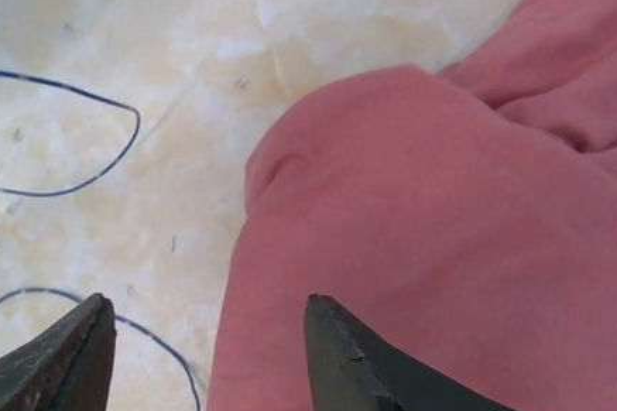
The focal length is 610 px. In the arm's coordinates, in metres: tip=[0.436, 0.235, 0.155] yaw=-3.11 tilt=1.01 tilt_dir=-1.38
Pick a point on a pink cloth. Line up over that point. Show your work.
Pink cloth: at (551, 205)
Where the gripper would land: (270, 304)
Gap right in the picture ≈ 0.096 m
Gap up in the picture ≈ 0.033 m
Picture right, in the arm's axes = (cos(yaw), sin(yaw)) = (cos(-3.11), sin(-3.11)) = (-1.000, -0.032)
Picture up, in the arm's axes = (-sin(yaw), cos(yaw)) = (0.032, -1.000)
Move = gap right · picture right + gap up · picture up = 0.096 · (-1.000, -0.032) + 0.033 · (0.032, -1.000) = (-0.095, -0.036) m
Goal = tip + move = (0.436, 0.235) + (-0.095, -0.036) = (0.341, 0.199) m
Distance to move = √((-0.095)² + (-0.036)²) = 0.102 m
Already lined up (within 0.02 m)? 0.102 ≥ 0.02, so no
